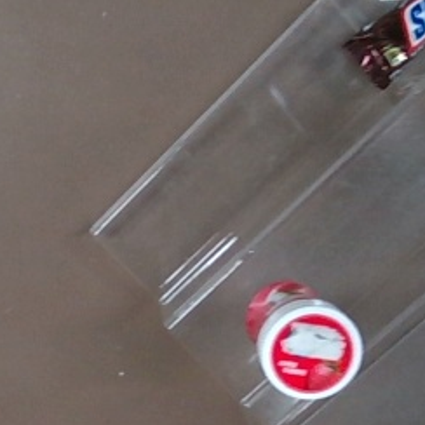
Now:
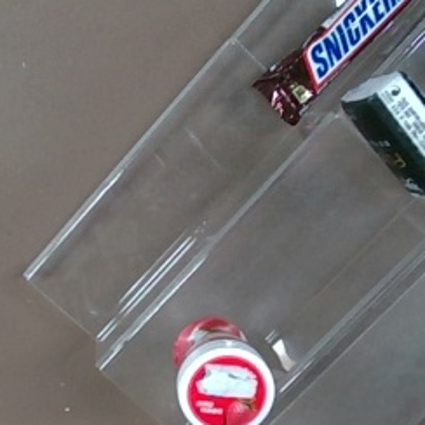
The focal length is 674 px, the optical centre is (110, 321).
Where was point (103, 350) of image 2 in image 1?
[169, 312]
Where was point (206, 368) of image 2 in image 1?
[292, 326]
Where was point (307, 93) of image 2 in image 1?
[400, 56]
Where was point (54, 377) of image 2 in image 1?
[111, 339]
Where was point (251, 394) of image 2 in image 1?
[337, 356]
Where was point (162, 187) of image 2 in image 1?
[238, 149]
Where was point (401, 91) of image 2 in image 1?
out of view
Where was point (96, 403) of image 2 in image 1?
[152, 369]
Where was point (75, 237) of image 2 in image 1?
[144, 196]
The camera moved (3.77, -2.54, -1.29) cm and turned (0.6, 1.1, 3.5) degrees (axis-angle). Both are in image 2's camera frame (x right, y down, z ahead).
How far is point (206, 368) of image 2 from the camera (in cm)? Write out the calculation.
Match in image 1: (292, 326)
Lens distortion: small
With the camera's turn undone = (292, 326) rotated by (-0.6, -1.1, -3.5) degrees = (278, 322)
Disparity in x = 278 − 206 = 72 px
Pixels from centre = 278 − 110 = 168 px
Depth = (focal length × move right − pixels from centre × move ahead) / disparity = (674 × 3.77 − 168 × (-1.29)) / 72 = (2540.98 − (-216.72)) / 72 = 2757.7 / 72 = 38.3 cm
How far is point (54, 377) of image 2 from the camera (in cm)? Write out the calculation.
Match in image 1: (111, 339)
Lens distortion: small
With the camera's turn undone = (111, 339) rotated by (-0.6, -1.1, -3.5) degrees = (99, 346)
Disparity in x = 99 − 54 = 45 px
Pixels from centre = 99 − 110 = -11 px
Depth = (focal length × move right − pixels from centre × move ahead) / disparity = (674 × 3.77 − (-11) × (-1.29)) / 45 = (2540.98 − 14.19) / 45 = 2526.79 / 45 = 56.2 cm
